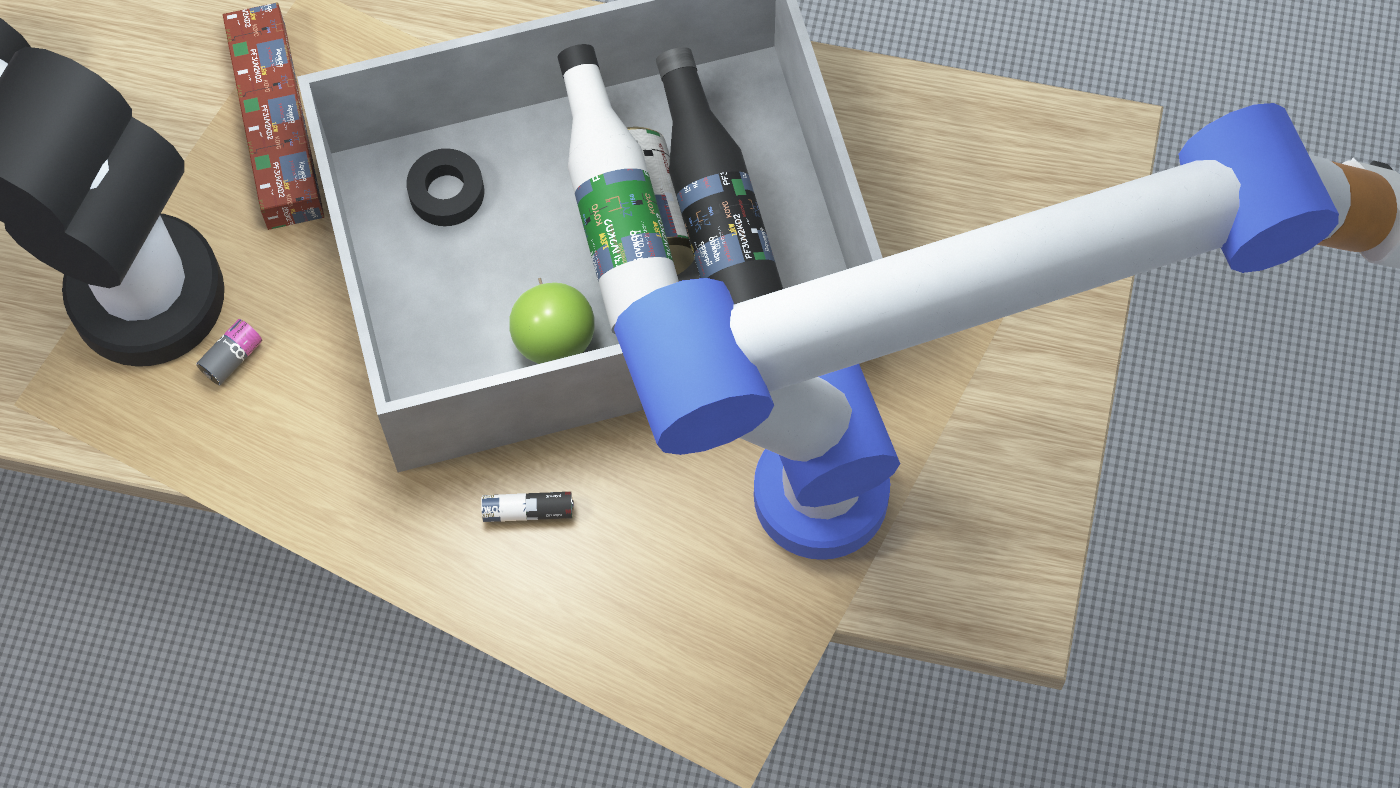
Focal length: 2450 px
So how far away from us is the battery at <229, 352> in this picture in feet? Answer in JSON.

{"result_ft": 6.4}

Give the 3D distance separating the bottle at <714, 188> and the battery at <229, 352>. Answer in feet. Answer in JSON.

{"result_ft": 1.3}

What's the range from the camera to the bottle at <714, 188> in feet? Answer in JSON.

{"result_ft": 6.3}

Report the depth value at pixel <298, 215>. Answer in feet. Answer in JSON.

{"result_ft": 6.6}

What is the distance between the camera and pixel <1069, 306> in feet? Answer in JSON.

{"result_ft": 6.5}

